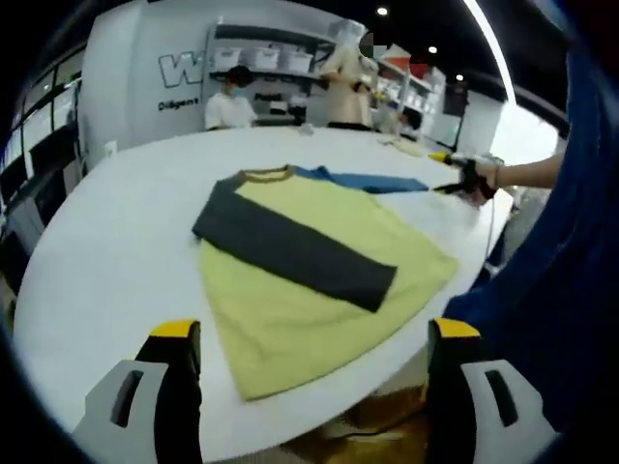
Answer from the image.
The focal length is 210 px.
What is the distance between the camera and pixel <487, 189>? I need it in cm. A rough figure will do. 34 cm
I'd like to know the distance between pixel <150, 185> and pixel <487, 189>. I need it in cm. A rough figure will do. 82 cm
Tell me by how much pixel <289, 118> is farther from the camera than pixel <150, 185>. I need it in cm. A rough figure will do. 175 cm
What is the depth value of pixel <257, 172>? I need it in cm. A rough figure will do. 47 cm
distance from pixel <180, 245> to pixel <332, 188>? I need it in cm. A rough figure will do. 33 cm
